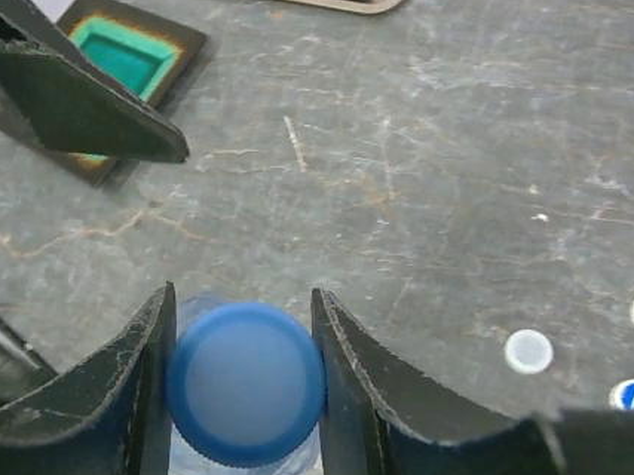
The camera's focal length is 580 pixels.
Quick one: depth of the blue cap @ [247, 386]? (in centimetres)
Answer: 11
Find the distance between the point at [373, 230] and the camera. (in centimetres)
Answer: 52
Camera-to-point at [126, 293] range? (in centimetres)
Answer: 55
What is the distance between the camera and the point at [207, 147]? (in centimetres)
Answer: 59
